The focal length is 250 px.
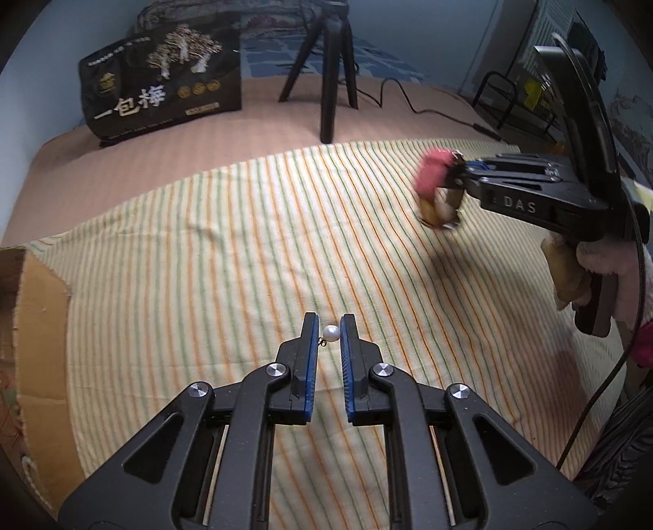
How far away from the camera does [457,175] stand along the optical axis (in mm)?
155

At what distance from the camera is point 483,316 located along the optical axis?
0.174m

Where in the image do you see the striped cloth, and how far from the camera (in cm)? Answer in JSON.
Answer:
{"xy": [203, 253], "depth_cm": 17.0}

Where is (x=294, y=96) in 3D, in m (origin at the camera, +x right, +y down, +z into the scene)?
(-0.052, -0.250, 0.331)

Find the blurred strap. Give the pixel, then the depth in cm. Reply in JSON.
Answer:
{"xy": [434, 179], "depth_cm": 15.1}

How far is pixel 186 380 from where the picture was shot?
0.405 ft

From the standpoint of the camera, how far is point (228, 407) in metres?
0.063

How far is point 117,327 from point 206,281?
8.1cm

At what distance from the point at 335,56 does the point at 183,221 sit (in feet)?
0.765

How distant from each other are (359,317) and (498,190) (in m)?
0.121

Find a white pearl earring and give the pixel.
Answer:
[330, 334]

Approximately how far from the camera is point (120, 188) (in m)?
0.194

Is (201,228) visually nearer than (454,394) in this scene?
No

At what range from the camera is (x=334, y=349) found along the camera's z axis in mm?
150

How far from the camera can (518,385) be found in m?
0.145

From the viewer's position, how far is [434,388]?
73mm

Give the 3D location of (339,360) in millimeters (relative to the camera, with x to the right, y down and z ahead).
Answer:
(7, 63, 146)

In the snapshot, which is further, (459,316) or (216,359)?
(459,316)

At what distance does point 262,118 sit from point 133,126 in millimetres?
187

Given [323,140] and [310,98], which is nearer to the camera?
[323,140]
